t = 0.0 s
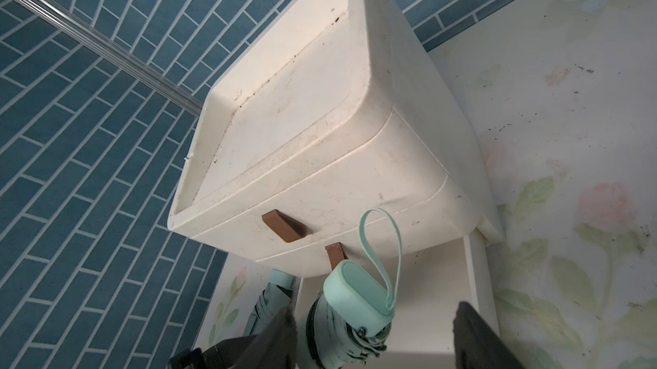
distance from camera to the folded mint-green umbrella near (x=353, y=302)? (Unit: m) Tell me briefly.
It's roughly 0.192 m from the lens.

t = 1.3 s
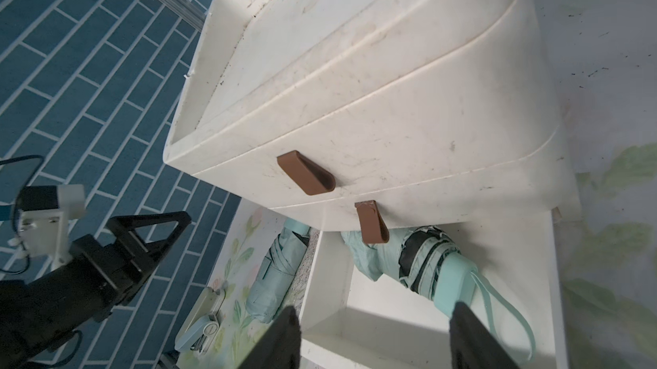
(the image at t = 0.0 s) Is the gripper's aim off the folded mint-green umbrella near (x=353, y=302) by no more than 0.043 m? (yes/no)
no

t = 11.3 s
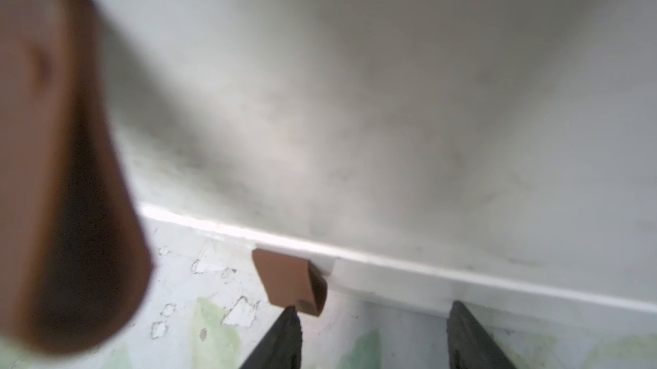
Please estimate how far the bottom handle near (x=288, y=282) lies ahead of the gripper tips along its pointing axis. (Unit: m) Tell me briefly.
Still 0.012 m.

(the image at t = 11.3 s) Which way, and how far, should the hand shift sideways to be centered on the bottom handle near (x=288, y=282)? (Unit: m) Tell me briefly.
It's 0.032 m left.

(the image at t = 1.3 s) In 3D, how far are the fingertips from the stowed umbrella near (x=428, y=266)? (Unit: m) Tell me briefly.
Around 0.170 m, I'd say.

